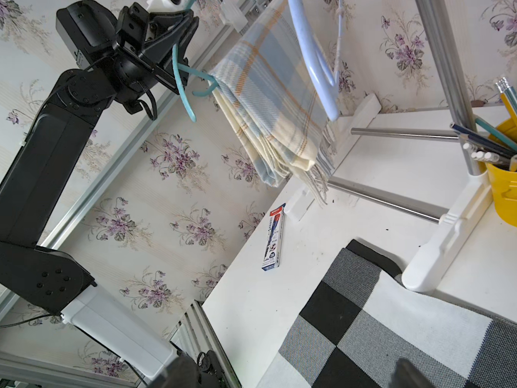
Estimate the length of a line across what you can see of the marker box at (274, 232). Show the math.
True span: about 17.8 cm
Opposite edges: (270, 269), (278, 207)
Span in pixels = sqrt((278 - 270)^2 + (269 - 207)^2) = 63 px
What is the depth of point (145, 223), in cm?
69.5
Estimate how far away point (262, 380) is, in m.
0.497
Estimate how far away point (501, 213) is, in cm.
38.1
